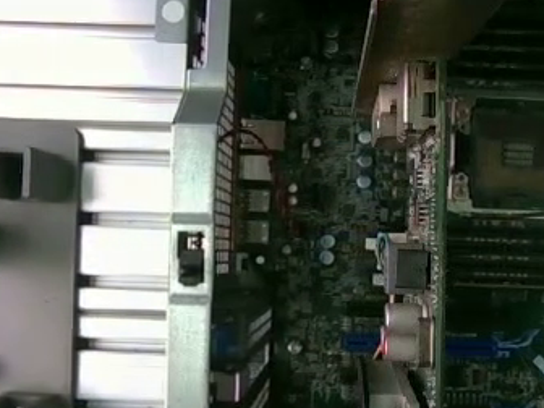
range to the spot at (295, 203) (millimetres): 375
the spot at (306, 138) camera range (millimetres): 386
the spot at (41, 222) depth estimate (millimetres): 419
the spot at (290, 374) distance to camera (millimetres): 377
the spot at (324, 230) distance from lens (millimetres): 381
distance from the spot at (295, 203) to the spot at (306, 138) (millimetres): 41
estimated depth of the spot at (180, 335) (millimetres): 236
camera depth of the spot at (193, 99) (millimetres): 254
